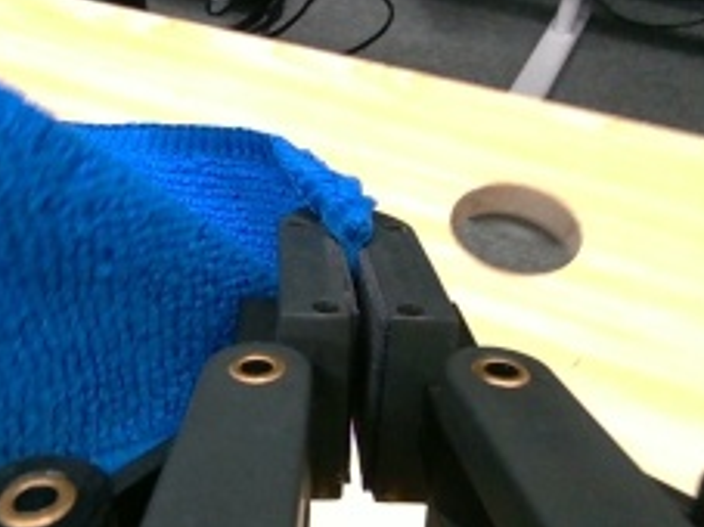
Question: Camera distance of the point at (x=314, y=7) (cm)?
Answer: 159.4 centimetres

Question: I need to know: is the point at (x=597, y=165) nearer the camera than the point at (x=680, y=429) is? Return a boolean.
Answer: false

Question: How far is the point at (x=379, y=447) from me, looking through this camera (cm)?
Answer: 8.2 centimetres

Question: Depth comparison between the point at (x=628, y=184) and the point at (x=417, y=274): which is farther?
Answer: the point at (x=628, y=184)

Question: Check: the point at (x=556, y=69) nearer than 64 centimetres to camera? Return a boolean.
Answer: false

